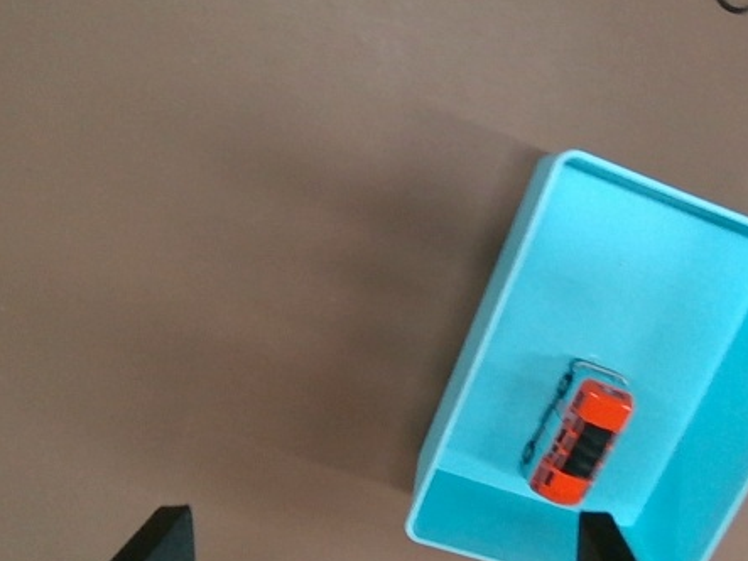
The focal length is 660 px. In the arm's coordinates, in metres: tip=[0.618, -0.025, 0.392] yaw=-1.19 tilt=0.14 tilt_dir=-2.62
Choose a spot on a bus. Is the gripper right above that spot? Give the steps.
Bus: pixel (579, 450)
Spot straight below the gripper: (407, 241)
Error right in the image ≈ 0.139 m
Error up in the image ≈ -0.167 m
Image right, in the arm's axes = (cos(yaw), sin(yaw)) = (cos(-1.19), sin(-1.19)) = (0.372, -0.928)
Image up, in the arm's axes = (-sin(yaw), cos(yaw)) = (0.928, 0.372)
Move = error right * image right + error up * image up = 0.139 * (0.372, -0.928) + (-0.167) * (0.928, 0.372) = (-0.103, -0.191) m
Target = tip + move = (0.618, -0.025) + (-0.103, -0.191) = (0.515, -0.216) m
Length of the move = sqrt((-0.103)^2 + (-0.191)^2) = 0.217 m
Lined up (within 0.02 m)? 0.217 >= 0.02, so no
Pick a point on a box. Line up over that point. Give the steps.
Box: pixel (650, 288)
Spot straight below the gripper: (407, 241)
Error right in the image ≈ 0.208 m
Error up in the image ≈ -0.043 m
Image right, in the arm's axes = (cos(yaw), sin(yaw)) = (cos(-1.19), sin(-1.19)) = (0.372, -0.928)
Image up, in the arm's axes = (-sin(yaw), cos(yaw)) = (0.928, 0.372)
Move = error right * image right + error up * image up = 0.208 * (0.372, -0.928) + (-0.043) * (0.928, 0.372) = (0.037, -0.209) m
Target = tip + move = (0.618, -0.025) + (0.037, -0.209) = (0.655, -0.234) m
Length of the move = sqrt(0.037^2 + (-0.209)^2) = 0.212 m
Already lined up (within 0.02 m)? 0.212 >= 0.02, so no
